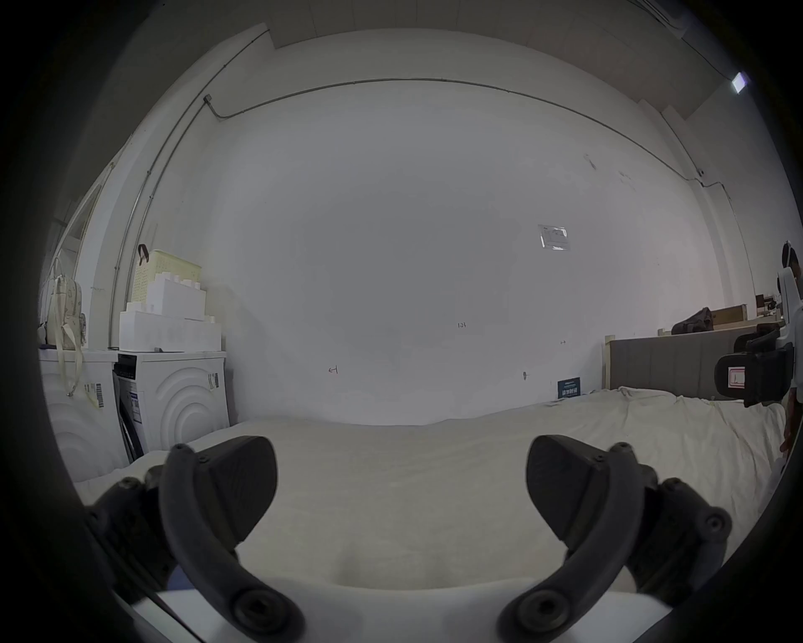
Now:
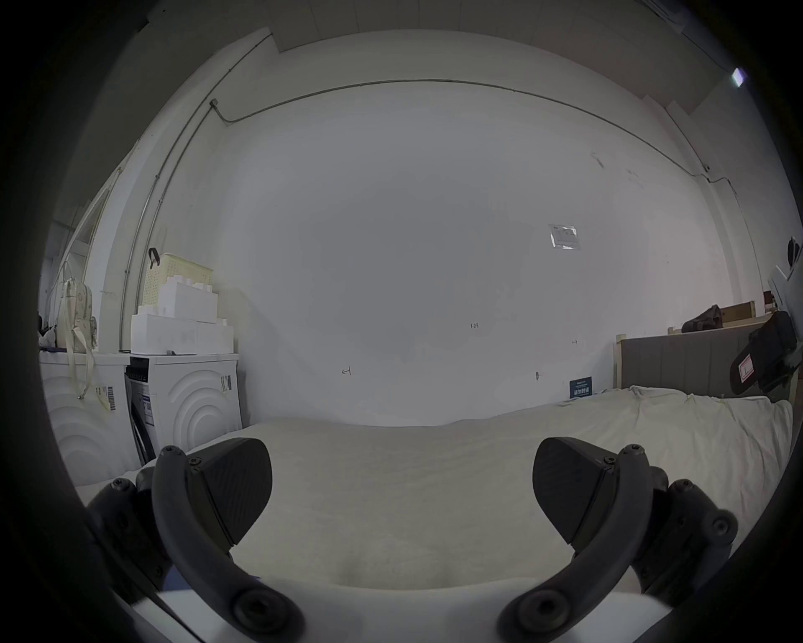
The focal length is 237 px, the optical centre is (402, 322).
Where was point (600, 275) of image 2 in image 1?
[590, 276]
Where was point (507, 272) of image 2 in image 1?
[495, 272]
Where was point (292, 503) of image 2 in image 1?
[277, 502]
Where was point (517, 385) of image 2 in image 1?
[505, 385]
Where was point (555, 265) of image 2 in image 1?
[544, 265]
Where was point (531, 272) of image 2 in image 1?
[520, 272]
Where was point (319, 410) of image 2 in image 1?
[306, 408]
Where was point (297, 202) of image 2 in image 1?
[287, 199]
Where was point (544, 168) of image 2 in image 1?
[535, 169]
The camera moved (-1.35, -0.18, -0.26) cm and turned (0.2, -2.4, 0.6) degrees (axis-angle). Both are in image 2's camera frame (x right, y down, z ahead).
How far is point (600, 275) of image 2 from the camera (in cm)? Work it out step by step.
In image 1: (590, 276)
Lens distortion: too large to triangulate
Depth ≈ 115.0 cm
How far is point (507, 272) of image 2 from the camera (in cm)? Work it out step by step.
In image 1: (495, 272)
Lens distortion: too large to triangulate
Depth ≈ 116.9 cm
